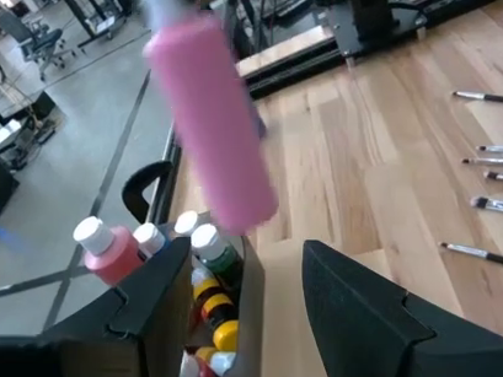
**How far are the tips of the gripper jaws from the pink bottle @ [187, 49]? Give it in cm.**
14.5cm.

**Q: how far are the fingertips from the white cap @ [94, 235]? Give it in cm.**
26.6cm.

